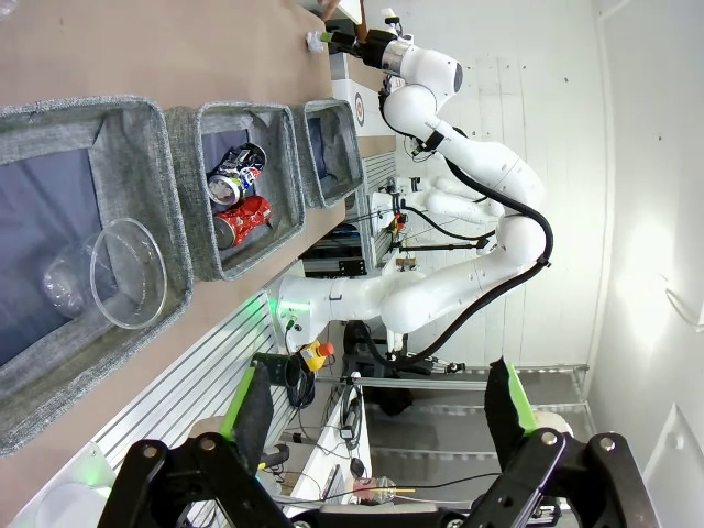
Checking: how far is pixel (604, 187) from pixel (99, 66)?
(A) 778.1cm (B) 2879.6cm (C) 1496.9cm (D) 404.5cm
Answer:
(D) 404.5cm
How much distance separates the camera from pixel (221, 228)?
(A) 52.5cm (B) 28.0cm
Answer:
(A) 52.5cm
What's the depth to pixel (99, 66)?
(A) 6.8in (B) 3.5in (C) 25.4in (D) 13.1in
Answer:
(D) 13.1in
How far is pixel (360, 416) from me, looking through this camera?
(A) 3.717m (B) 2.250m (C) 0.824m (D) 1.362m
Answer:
(D) 1.362m
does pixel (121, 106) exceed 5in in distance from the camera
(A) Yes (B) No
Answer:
(A) Yes
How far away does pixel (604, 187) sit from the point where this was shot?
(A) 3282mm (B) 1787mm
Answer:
(A) 3282mm
